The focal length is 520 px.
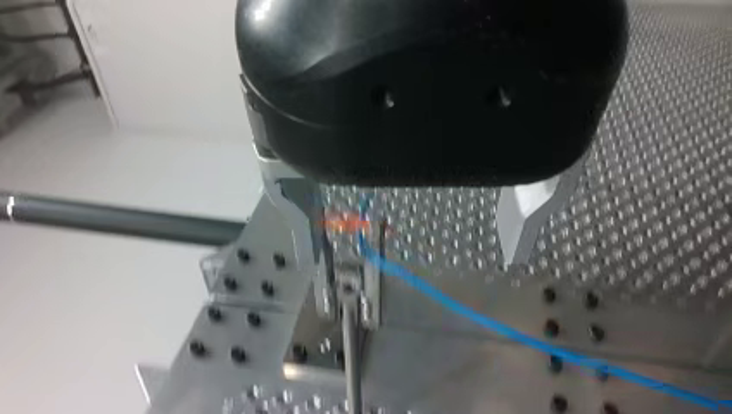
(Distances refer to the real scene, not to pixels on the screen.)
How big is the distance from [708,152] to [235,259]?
48.1 cm

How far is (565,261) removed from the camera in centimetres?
42.6

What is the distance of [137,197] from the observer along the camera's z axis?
5.308 feet

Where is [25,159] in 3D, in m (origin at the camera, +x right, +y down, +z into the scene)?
(-1.161, -0.199, 1.771)

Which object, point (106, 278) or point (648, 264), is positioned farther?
point (106, 278)

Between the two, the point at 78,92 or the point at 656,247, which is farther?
the point at 78,92

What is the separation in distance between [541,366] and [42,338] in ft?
4.202

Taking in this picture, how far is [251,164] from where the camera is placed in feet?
5.713

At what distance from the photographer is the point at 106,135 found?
1.876m

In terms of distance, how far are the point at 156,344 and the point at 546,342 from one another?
1096mm

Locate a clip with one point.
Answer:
(347, 280)

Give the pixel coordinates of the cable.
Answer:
(448, 302)

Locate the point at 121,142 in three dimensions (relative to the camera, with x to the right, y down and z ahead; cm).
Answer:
(-86.6, -26.7, 183.7)

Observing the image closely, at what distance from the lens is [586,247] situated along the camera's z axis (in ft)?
1.438

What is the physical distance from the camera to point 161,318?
1.294 meters

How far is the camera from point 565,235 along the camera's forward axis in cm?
45.0

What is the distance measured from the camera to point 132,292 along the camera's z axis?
1.355 m

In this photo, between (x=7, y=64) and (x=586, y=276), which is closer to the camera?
(x=586, y=276)

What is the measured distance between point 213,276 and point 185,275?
1003 millimetres
